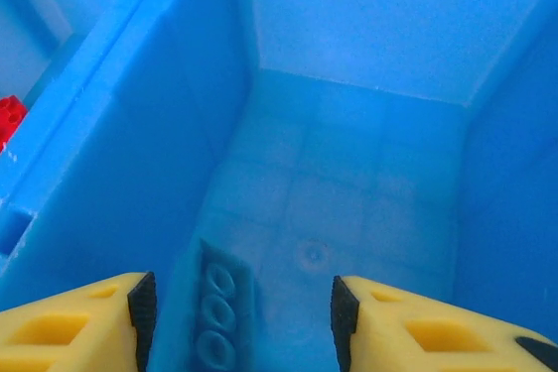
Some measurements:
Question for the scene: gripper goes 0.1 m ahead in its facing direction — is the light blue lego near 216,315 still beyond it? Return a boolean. False
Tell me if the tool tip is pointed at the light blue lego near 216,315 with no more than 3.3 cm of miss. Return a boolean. False
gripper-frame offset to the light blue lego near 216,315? Left 0.011 m / down 0.067 m / forward 0.050 m
